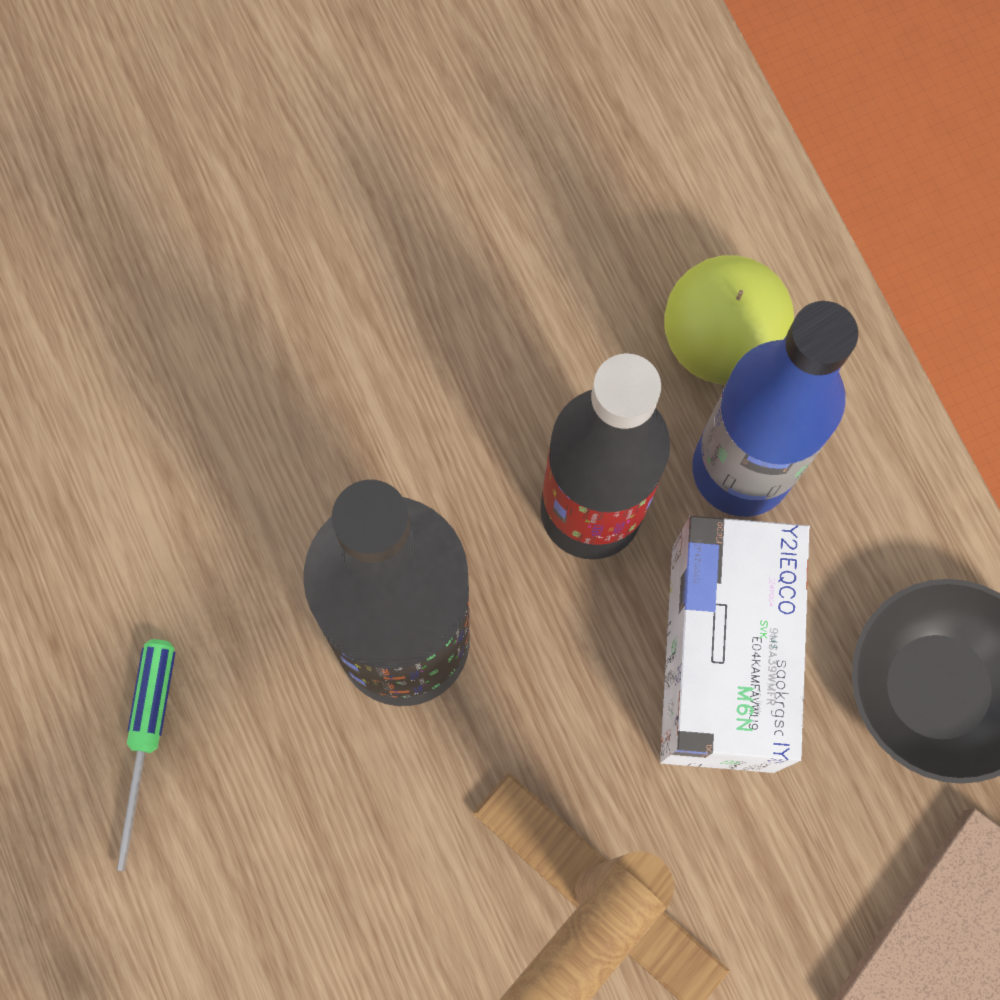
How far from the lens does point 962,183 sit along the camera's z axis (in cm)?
197.4

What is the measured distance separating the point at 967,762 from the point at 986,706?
3.9 cm

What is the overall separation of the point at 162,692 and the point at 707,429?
13.26 inches

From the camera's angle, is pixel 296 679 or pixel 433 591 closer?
pixel 433 591

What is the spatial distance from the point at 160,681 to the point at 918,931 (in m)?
0.44

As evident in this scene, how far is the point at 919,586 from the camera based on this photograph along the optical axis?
35.34 inches

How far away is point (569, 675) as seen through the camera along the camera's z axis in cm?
91.6

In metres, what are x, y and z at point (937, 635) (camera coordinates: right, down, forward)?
(0.251, 0.078, 0.921)

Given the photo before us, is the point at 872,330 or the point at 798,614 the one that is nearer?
the point at 798,614

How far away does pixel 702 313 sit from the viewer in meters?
0.90

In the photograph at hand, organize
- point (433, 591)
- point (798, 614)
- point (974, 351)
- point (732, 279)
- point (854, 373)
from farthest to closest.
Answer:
point (974, 351) > point (854, 373) > point (732, 279) > point (798, 614) > point (433, 591)

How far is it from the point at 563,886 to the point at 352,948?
0.395 ft

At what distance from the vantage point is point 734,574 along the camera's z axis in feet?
2.79

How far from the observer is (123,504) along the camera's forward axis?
937 mm

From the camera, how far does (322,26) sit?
39.98 inches

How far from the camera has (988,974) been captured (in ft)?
2.82

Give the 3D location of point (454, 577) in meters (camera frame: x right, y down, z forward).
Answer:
(-0.021, 0.035, 0.726)
